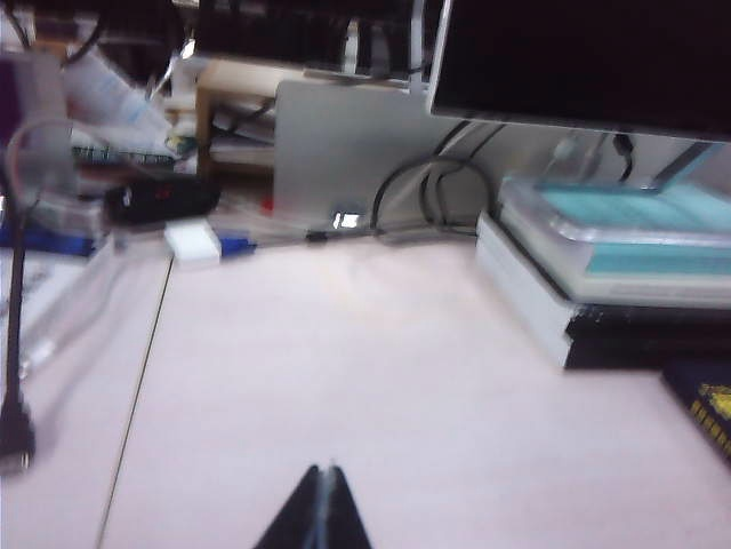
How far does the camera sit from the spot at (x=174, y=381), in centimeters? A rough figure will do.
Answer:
36 cm
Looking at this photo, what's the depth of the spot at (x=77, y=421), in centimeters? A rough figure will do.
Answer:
32 cm
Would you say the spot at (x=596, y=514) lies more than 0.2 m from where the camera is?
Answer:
yep
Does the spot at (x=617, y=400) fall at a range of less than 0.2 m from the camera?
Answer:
nope
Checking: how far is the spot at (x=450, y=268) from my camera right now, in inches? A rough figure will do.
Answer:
22 in
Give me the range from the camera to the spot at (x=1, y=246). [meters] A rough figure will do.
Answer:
0.43 m
